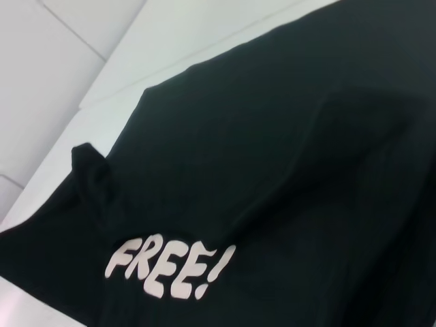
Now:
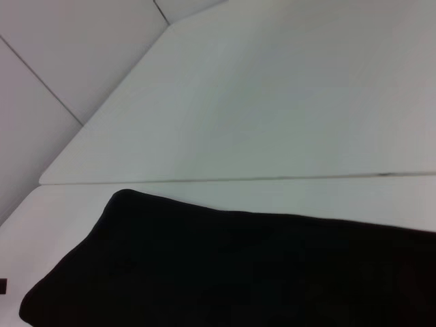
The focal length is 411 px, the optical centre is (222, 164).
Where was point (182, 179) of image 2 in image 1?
[191, 52]
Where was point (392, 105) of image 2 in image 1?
out of view
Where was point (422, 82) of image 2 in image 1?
out of view
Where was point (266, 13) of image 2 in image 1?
out of view
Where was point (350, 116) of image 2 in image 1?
out of view
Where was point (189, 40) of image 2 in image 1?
out of view
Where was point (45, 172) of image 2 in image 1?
[83, 99]
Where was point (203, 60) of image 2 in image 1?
out of view
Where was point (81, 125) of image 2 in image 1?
[105, 61]
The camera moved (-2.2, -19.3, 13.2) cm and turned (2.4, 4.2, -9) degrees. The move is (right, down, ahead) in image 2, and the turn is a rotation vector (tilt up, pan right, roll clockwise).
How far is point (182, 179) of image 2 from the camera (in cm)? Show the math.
In image 1: (191, 52)
Lens distortion: small
With the camera's turn undone = (191, 52) rotated by (-2.4, -4.2, 9) degrees = (178, 64)
Disparity in y = 64 − 179 = -115 px
Pixels from centre = 64 − 164 = -100 px
Depth = (focal length × move down − pixels from centre × move ahead) ÷ disparity = (411 × (-19.3) − (-100) × 13.2) ÷ (-115) = (-7932.3 − (-1320)) ÷ (-115) = -6612.3 ÷ (-115) = 57.5 cm
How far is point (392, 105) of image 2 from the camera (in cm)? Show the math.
In image 1: out of view, so can't triangulate
Depth by eye ≈ 45.9 cm
